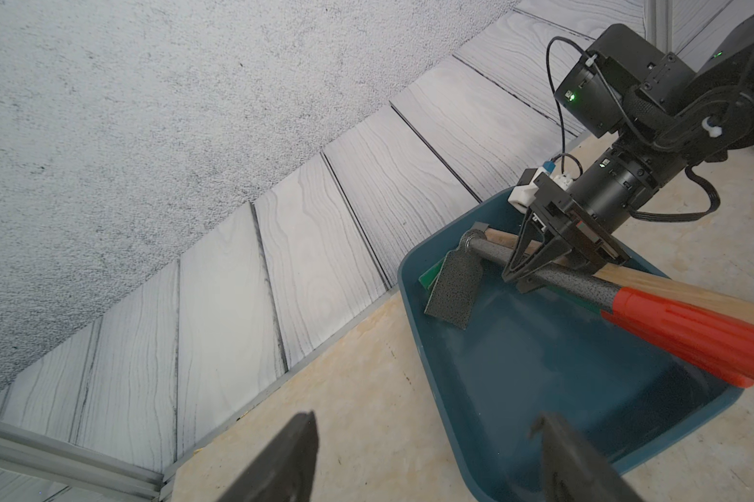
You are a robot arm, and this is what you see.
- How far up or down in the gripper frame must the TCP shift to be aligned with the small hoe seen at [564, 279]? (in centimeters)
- For the arm to point straight at the small hoe seen at [564, 279], its up/down shift in the gripper's frame is 7.9 centimeters down.
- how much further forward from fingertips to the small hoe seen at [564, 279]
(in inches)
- Counting only the direction the gripper points, the small hoe seen at [564, 279] is ahead of the jaw tips by 7.4 inches.
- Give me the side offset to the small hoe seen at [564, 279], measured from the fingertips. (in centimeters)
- The off-center distance of the small hoe seen at [564, 279] from the gripper centerline is 13.6 centimeters right.
